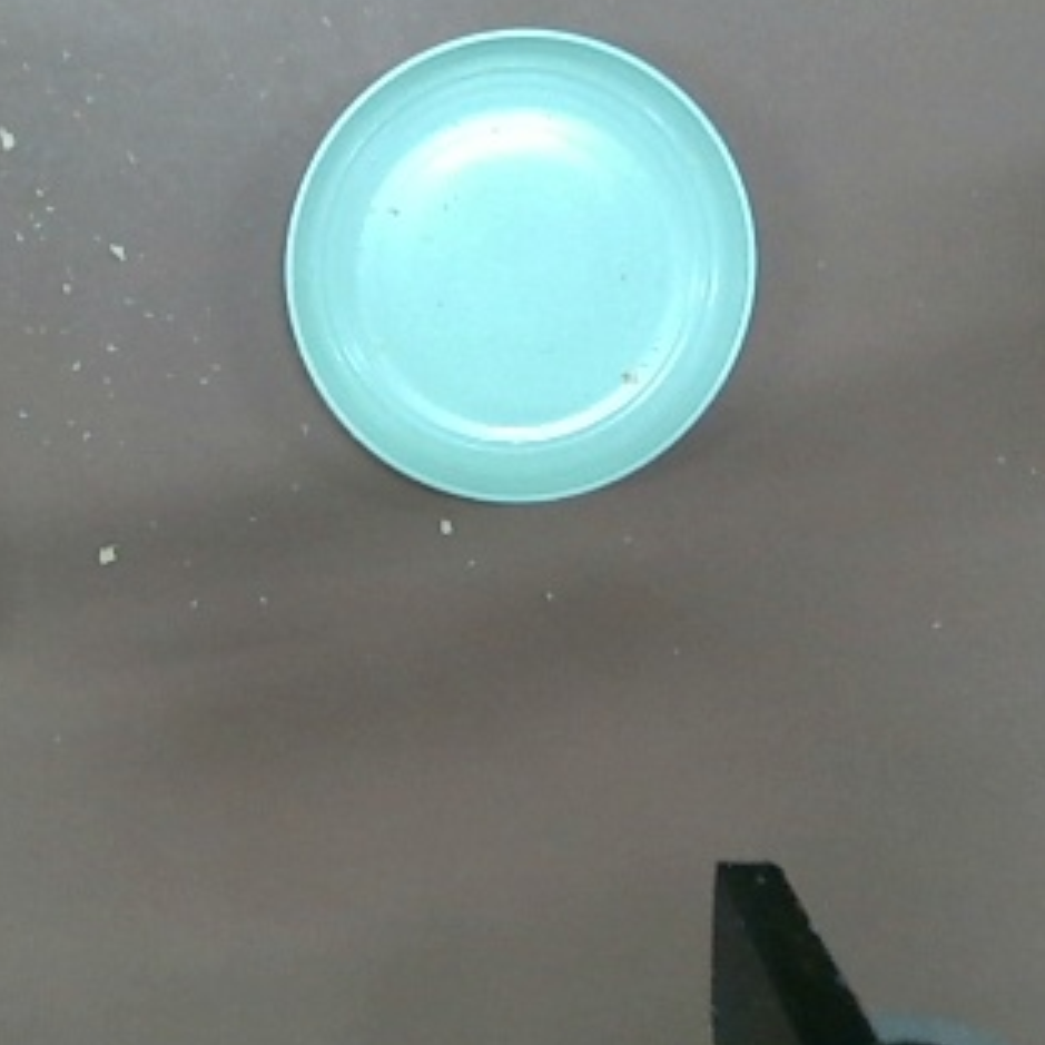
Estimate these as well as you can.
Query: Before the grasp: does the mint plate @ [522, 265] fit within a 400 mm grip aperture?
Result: Yes.
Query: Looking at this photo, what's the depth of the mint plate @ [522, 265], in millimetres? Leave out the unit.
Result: 564
